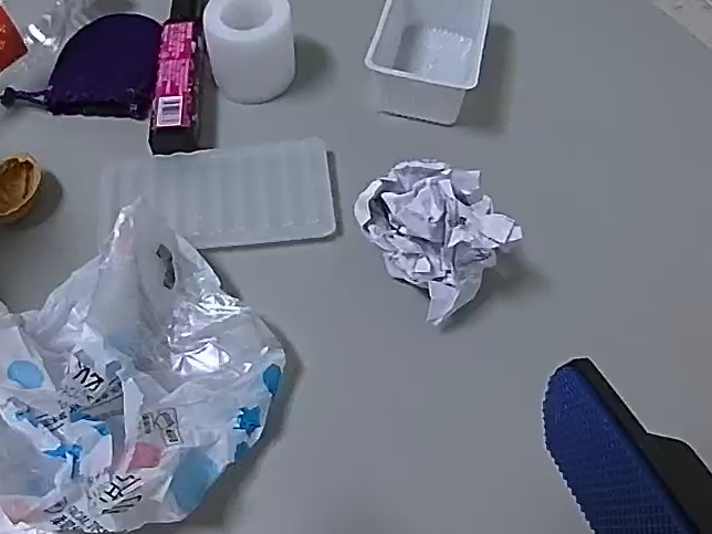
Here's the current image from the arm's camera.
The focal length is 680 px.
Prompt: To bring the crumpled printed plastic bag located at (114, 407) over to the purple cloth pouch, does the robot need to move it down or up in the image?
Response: up

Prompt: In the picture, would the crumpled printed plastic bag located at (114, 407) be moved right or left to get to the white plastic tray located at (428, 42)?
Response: right

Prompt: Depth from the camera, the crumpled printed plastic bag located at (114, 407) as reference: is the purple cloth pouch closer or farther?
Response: farther

